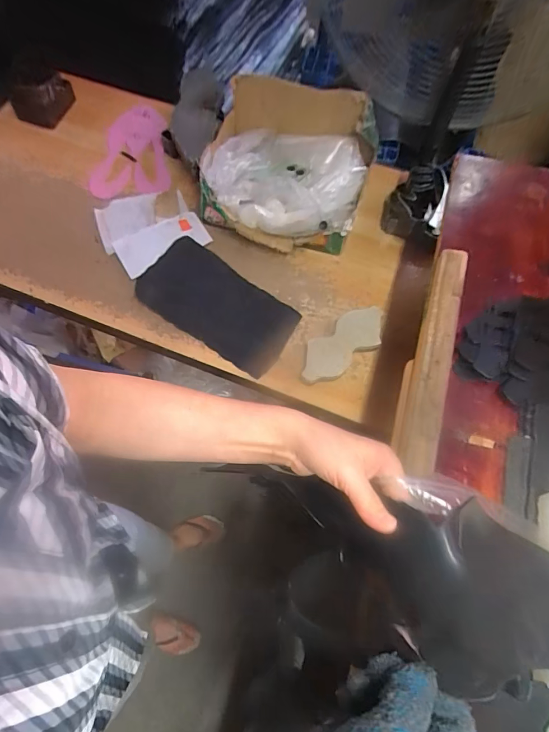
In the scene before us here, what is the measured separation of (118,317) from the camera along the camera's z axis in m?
0.740

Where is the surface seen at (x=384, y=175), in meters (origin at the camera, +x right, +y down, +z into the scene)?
(0.225, -0.384, 0.979)

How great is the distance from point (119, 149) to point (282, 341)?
645 mm

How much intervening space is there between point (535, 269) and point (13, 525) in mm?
711

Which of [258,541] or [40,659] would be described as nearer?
[40,659]

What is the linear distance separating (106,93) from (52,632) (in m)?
1.210

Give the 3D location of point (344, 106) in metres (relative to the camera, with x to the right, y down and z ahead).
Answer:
(0.120, -0.460, 0.869)

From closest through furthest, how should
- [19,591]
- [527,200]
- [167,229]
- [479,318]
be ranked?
[19,591]
[479,318]
[527,200]
[167,229]

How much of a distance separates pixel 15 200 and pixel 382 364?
881mm

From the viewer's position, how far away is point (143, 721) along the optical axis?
90.5 cm

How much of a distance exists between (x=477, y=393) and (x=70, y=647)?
518 mm

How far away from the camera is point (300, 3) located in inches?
62.67

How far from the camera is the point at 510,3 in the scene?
2.660 ft

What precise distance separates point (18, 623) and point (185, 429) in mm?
187

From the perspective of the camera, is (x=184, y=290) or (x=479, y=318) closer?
(x=479, y=318)

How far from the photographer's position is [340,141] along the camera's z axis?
87.2 centimetres

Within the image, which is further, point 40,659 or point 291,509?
point 291,509

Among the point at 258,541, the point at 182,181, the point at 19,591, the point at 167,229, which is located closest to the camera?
the point at 19,591

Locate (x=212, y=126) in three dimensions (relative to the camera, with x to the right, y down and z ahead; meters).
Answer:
(-0.145, -0.479, 0.942)

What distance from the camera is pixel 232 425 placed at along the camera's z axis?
0.337 meters

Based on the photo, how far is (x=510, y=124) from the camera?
4.547 ft

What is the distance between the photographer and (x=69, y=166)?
960 mm

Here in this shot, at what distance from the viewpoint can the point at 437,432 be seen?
0.471 m
